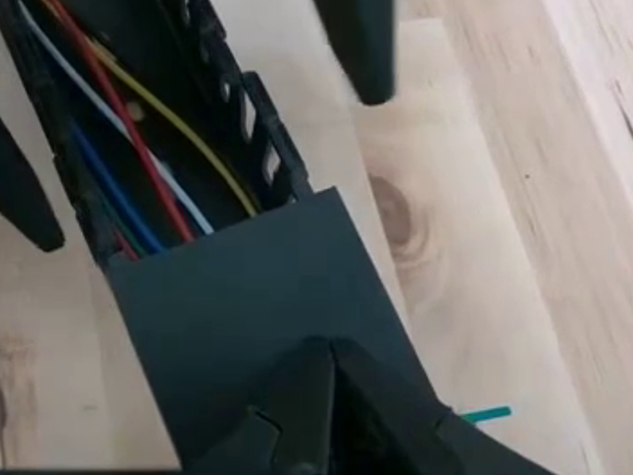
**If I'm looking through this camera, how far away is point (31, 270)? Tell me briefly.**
About 152 mm from the camera.

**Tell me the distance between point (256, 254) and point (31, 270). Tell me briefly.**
Estimated: 81 mm.

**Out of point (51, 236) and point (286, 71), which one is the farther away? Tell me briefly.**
Point (286, 71) is the farther one.

